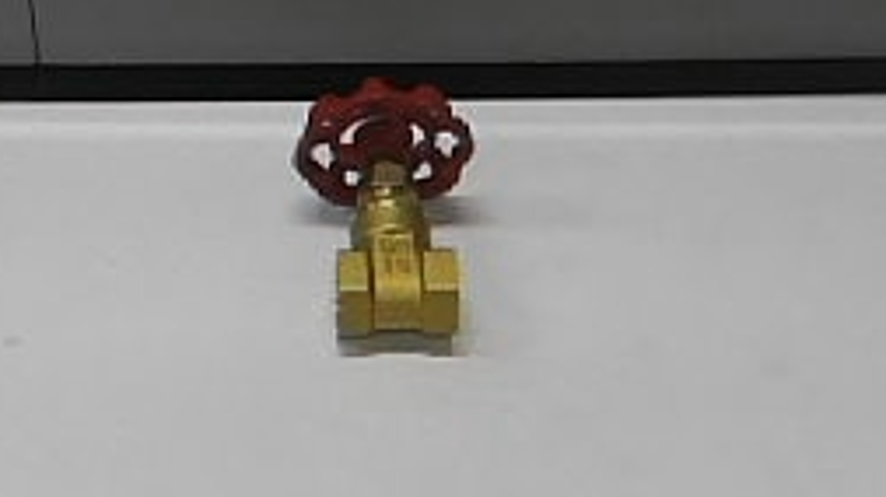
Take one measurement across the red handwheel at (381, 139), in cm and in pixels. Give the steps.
Physical size: about 5.2 cm
Opposite edges: (297, 147), (472, 131)
Apparent size = sqrt((472 - 297)^2 + (147 - 131)^2) = 176 px
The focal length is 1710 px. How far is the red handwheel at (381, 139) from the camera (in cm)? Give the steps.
Depth = focal length * physical size / apparent size = 1710 * 5.2 / 176 = 50.5 cm
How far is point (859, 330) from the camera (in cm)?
49.4
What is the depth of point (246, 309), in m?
0.490
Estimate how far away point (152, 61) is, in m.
0.562
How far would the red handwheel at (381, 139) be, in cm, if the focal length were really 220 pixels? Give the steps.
Depth = focal length * physical size / apparent size = 220 * 5.2 / 176 = 6.5 cm
